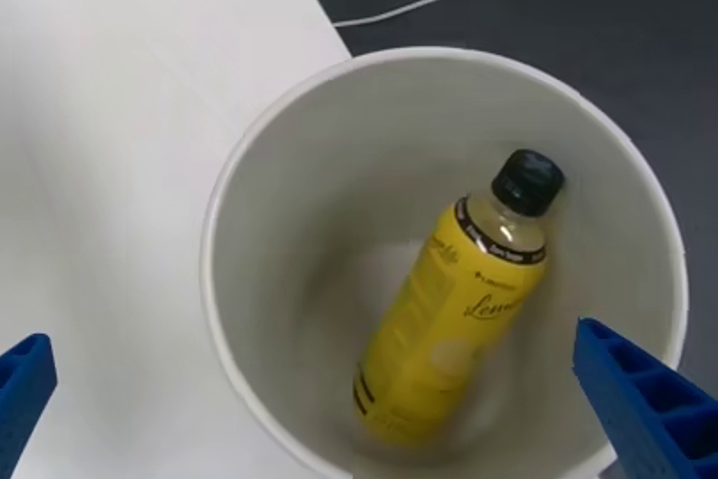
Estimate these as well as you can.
<question>For the log: distance between the cap near [527, 181] and the bottle near [476, 268]?</question>
<answer>5.1 centimeters.</answer>
<question>Could a parallel gripper set to 7 centimeters close around the cap? Answer yes or no.</question>
<answer>Yes.</answer>
<question>the depth at the cap?</question>
<answer>35.1 centimeters.</answer>
<question>will need to grip the bottle, how wide is it</question>
<answer>5.9 centimeters.</answer>
<question>How far into the scene is the bottle, counting from the camera?</question>
<answer>35.7 centimeters.</answer>
